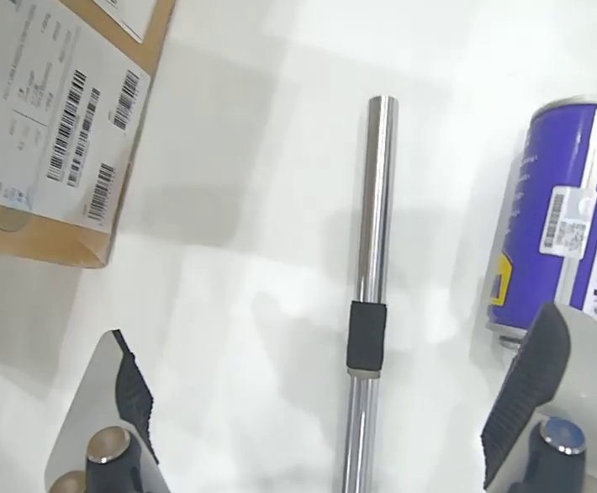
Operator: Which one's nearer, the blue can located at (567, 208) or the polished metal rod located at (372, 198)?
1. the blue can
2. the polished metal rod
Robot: 1
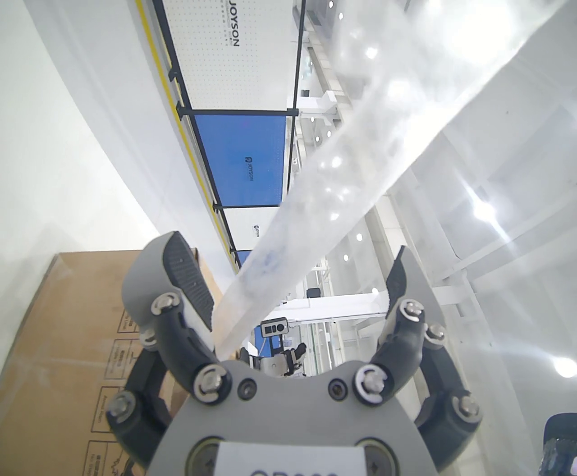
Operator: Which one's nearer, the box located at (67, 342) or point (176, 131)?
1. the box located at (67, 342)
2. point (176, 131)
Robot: 1
